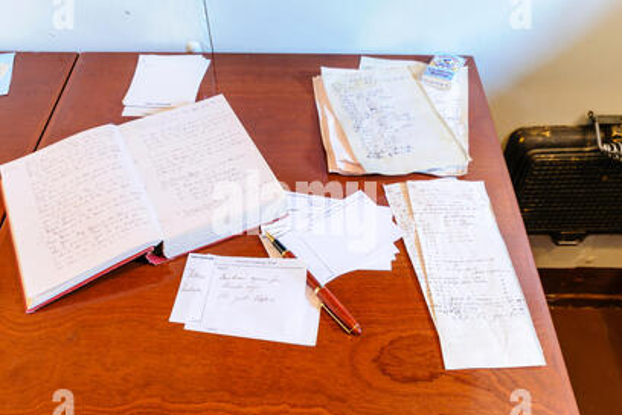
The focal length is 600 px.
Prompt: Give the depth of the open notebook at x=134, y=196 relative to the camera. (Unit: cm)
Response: 71.4cm

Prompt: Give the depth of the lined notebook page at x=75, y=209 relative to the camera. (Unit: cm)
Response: 70.7cm

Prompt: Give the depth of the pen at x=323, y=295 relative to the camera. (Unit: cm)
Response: 67.2cm

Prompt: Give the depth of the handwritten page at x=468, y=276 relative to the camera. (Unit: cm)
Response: 69.4cm

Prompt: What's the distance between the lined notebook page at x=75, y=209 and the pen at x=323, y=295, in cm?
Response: 30.8cm

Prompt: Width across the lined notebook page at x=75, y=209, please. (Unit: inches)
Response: 7.5in

